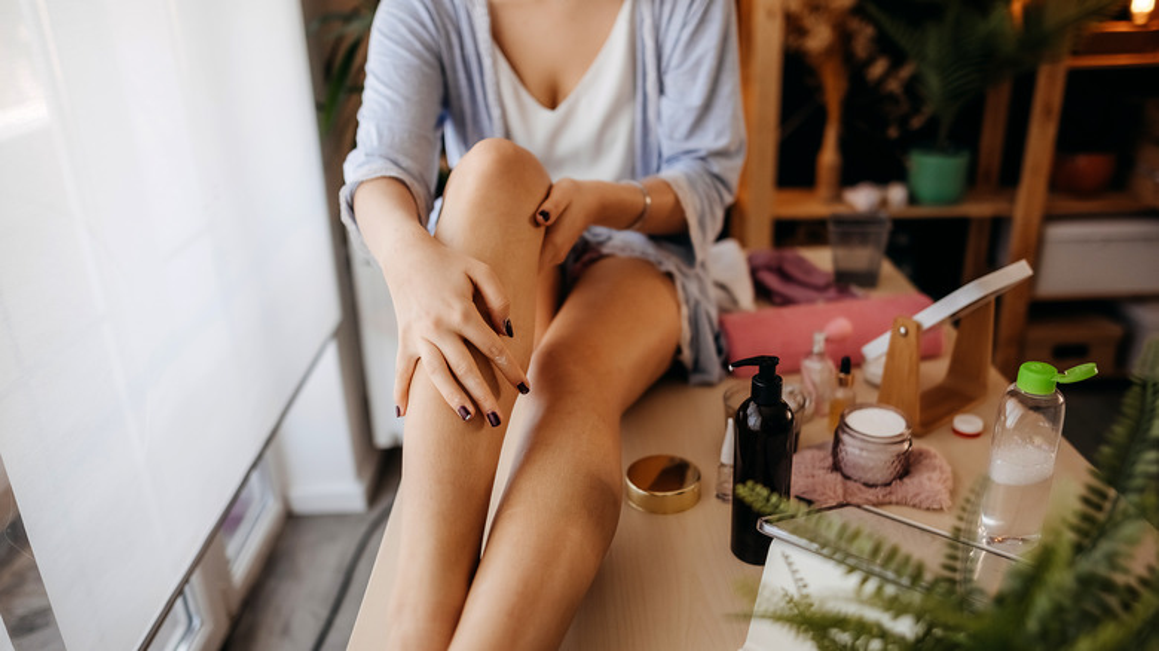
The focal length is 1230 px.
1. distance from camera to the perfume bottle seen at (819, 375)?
Depth: 53.9 in.
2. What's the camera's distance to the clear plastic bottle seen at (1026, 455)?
Around 45.5 in.
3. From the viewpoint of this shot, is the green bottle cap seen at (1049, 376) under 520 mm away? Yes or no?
no
